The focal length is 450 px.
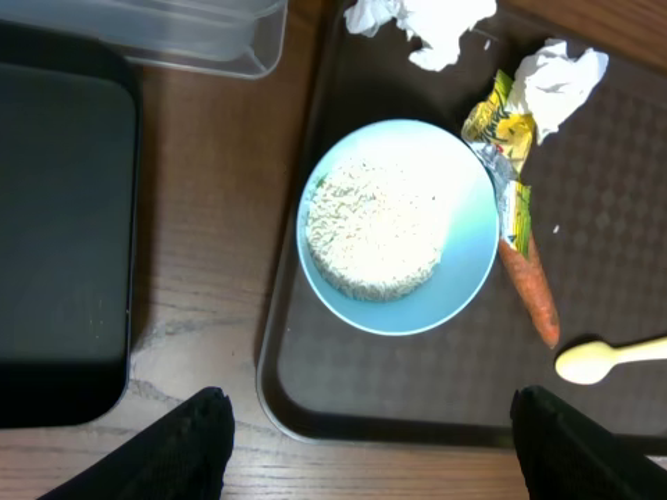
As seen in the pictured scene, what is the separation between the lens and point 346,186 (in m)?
0.27

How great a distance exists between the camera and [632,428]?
14.19 inches

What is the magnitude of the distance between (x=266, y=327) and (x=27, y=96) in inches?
6.98

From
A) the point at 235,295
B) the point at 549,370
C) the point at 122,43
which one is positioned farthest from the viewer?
the point at 549,370

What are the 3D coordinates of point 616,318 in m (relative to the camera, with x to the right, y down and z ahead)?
(0.227, 0.055, 0.344)

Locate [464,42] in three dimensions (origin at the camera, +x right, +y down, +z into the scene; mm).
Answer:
(87, -137, 291)

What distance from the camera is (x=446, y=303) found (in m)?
0.27

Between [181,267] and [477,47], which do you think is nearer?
[181,267]

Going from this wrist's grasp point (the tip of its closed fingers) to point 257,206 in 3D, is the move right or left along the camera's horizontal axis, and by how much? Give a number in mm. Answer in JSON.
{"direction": "left", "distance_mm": 52}

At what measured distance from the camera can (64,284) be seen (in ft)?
0.85

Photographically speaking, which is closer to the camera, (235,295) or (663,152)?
(235,295)

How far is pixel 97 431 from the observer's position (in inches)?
10.73

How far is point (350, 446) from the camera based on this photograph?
29.9cm

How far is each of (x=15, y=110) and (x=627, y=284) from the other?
423 millimetres

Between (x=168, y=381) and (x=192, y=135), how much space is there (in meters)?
0.15

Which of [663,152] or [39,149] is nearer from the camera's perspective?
[39,149]

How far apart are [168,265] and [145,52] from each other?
0.12m

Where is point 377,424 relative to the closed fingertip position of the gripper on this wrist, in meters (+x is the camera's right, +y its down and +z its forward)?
(0.024, 0.085, 0.212)

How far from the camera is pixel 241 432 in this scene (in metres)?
0.29

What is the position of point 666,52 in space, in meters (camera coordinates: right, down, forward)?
(0.261, -0.156, 0.332)

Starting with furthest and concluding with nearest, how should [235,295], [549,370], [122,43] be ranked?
[549,370] → [235,295] → [122,43]

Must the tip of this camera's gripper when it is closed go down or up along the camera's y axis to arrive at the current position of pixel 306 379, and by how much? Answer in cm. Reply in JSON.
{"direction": "down", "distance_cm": 5.0}

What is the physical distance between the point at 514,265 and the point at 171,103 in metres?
0.24

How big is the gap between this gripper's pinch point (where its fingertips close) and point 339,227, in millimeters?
183

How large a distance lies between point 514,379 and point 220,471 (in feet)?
0.95

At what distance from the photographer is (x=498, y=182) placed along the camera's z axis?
248mm

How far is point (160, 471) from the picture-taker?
0.07 m
